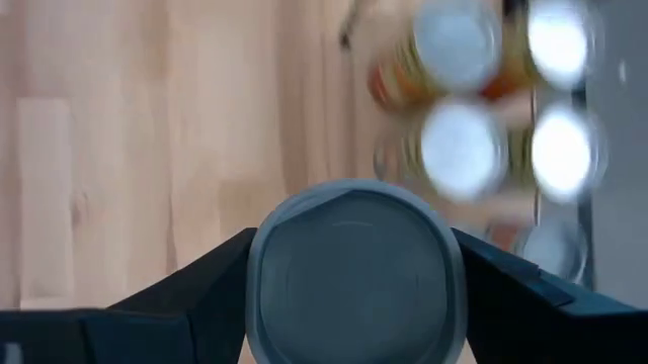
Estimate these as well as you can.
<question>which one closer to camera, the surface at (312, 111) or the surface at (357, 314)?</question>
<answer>the surface at (357, 314)</answer>
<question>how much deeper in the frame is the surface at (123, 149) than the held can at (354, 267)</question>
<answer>approx. 9.3 inches</answer>
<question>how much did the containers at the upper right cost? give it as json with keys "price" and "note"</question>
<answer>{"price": null, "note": "can't tell the price from the photo"}</answer>
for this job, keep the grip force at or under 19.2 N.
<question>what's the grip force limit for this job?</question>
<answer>the grip force limit is 19.2 N.</answer>
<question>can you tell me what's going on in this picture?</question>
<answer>a dark gripper is holding a round grey object above a wooden surface, with a blurry group of silver-topped containers off to one side.</answer>
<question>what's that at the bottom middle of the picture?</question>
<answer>it's a round grey object, like the end of a can or jar, held between the dark gripper fingers.</answer>
